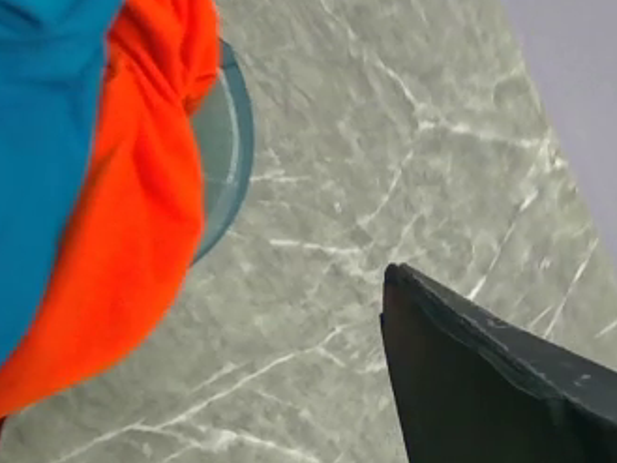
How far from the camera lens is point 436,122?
24.13 inches

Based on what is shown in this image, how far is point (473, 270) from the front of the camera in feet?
2.088

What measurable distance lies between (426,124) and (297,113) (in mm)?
135

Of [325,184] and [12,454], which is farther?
[325,184]

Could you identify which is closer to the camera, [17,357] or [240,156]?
[17,357]

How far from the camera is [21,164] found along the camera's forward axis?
0.857ft

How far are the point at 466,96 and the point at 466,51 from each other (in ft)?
0.129

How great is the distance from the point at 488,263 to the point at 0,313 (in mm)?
475

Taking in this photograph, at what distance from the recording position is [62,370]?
279 mm

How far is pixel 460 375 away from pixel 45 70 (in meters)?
0.212

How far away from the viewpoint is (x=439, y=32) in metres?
0.621

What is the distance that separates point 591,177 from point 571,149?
3.3 centimetres

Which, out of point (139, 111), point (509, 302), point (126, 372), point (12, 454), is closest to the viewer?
point (139, 111)

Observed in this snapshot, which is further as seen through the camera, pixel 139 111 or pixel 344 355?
pixel 344 355

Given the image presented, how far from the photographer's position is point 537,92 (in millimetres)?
706

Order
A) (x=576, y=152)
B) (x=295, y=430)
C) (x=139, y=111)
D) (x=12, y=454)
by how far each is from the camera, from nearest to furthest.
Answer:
(x=139, y=111) → (x=12, y=454) → (x=295, y=430) → (x=576, y=152)

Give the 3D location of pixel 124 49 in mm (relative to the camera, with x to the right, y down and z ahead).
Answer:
(-83, -82, 319)

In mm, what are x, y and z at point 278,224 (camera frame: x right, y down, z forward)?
(-21, -6, 503)

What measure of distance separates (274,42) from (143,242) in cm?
23.7

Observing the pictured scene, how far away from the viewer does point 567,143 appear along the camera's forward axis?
28.66 inches

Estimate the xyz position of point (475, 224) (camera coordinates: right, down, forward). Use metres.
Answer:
(0.136, -0.007, 0.639)

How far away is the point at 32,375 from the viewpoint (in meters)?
0.268

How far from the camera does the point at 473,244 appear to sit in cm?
63.6
